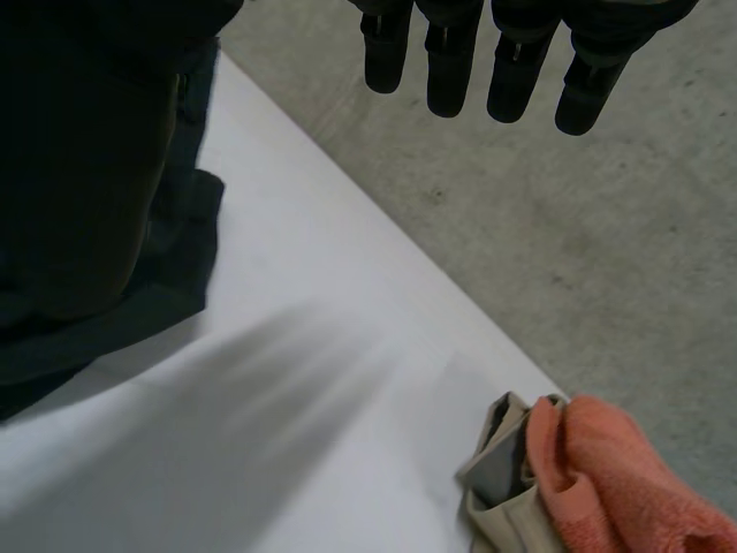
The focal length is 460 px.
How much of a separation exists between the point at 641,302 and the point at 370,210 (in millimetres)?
382

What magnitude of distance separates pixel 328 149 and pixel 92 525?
2.016 ft

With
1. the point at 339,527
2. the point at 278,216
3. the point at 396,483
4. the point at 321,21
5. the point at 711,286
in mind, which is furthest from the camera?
the point at 321,21

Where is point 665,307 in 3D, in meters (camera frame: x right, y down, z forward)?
(0.384, 0.044, 0.574)

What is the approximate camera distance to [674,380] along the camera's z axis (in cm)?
58.7

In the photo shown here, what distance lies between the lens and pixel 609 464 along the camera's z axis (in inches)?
10.83

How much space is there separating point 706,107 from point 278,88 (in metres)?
0.580

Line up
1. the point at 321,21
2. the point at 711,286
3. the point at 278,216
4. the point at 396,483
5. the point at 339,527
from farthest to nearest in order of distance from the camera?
the point at 321,21
the point at 711,286
the point at 278,216
the point at 396,483
the point at 339,527

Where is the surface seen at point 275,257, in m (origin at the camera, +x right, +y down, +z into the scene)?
(-0.076, -0.013, 0.391)

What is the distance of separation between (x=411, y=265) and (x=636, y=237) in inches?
11.26

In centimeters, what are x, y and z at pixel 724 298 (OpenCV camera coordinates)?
(43.9, 3.2, 54.7)

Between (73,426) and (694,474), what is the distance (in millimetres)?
726

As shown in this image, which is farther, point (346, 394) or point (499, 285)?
point (499, 285)

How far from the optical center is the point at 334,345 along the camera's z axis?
35.6 cm

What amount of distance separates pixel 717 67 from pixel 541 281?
312mm

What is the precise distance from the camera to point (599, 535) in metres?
0.244

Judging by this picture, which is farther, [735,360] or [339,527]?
[735,360]

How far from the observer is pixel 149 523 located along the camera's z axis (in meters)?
0.185

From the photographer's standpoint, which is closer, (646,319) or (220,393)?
(220,393)

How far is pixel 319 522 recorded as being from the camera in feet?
0.775

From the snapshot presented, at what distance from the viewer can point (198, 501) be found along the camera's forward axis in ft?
0.670

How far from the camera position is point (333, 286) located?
41.9 cm

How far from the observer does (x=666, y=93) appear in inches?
20.81
